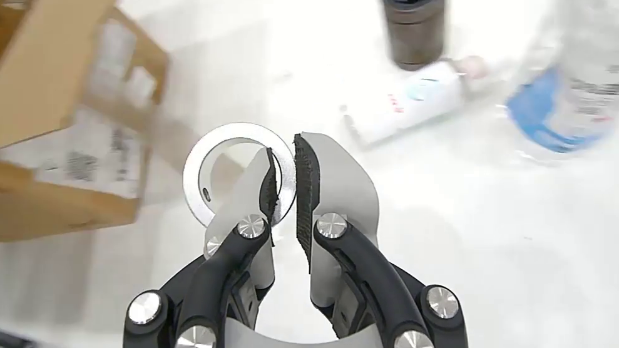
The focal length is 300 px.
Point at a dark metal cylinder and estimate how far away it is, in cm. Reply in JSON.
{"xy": [410, 12], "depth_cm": 21.8}
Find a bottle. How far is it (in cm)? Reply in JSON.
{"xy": [443, 86], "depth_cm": 22.3}
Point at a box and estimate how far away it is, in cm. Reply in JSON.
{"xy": [48, 86], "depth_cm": 18.5}
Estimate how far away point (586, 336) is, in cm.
16.3
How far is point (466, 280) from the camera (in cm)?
19.9
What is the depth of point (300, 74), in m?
0.33
